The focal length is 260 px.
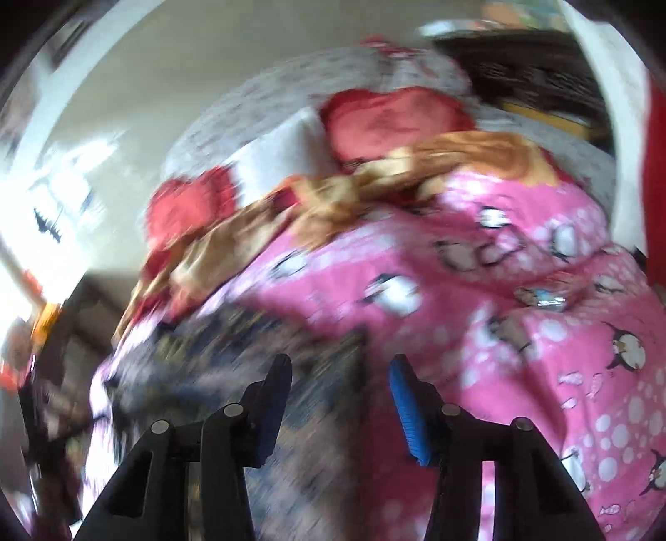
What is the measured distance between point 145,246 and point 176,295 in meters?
1.21

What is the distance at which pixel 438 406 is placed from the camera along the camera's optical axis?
80 millimetres

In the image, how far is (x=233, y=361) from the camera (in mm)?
205

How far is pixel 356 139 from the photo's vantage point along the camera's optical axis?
0.59 metres

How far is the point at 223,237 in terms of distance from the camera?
1.131 ft

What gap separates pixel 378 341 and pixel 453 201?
0.835ft

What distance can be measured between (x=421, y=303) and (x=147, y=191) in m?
1.36

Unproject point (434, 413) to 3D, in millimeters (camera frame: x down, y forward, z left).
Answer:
(41, 77, -34)

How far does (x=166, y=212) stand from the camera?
0.67 metres

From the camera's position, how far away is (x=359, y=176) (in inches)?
13.75

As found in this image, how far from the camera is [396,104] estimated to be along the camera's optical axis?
1.794 ft

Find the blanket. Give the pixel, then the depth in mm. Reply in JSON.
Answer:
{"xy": [520, 375], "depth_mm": 134}

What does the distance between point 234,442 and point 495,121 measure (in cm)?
84.0

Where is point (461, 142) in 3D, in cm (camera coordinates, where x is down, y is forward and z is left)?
(-20.9, 27.7, -17.6)

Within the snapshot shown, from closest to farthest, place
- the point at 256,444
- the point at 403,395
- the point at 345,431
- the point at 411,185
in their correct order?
the point at 256,444 → the point at 403,395 → the point at 345,431 → the point at 411,185

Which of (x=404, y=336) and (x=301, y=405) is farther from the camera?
(x=404, y=336)

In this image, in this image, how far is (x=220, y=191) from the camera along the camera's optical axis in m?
0.62

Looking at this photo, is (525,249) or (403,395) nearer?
(403,395)
